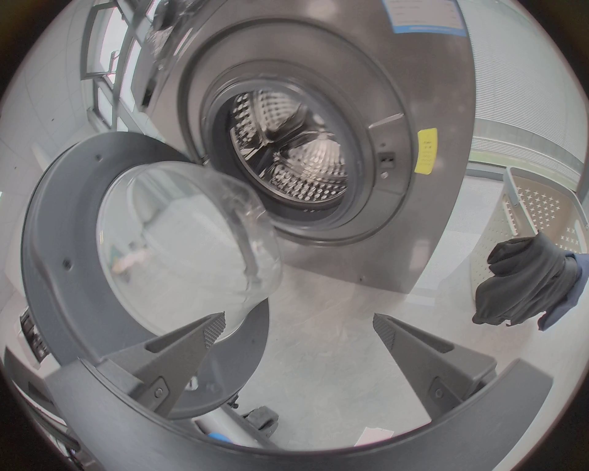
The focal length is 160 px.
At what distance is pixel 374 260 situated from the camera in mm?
360

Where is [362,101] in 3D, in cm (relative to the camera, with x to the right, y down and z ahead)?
(7.0, -14.0, 12.9)

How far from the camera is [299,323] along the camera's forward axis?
0.543 m

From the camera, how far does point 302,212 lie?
1.335 feet

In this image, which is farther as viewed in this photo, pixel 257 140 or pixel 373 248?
pixel 257 140

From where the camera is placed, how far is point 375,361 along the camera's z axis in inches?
14.51

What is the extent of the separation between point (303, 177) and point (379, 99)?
41.3 centimetres

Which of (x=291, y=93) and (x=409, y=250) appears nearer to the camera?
(x=291, y=93)

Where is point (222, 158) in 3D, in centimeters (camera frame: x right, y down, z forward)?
(-16.4, -17.5, 32.2)

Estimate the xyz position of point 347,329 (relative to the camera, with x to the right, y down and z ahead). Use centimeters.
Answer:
(17.3, 30.9, 46.6)

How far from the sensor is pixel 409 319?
40.0 cm

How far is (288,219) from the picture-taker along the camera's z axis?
405mm

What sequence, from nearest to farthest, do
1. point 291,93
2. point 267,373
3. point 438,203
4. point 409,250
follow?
1. point 291,93
2. point 438,203
3. point 409,250
4. point 267,373

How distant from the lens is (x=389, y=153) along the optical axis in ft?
0.530

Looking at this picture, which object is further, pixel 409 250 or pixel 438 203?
pixel 409 250

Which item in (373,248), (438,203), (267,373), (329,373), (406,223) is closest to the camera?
(438,203)

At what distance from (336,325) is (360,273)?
198 mm

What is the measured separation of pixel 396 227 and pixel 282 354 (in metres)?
0.547

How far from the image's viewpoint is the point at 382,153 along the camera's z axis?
0.548 feet

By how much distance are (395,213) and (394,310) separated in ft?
1.265

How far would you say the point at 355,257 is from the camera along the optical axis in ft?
1.288

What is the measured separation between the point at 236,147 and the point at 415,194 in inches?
14.91

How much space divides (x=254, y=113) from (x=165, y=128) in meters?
0.312
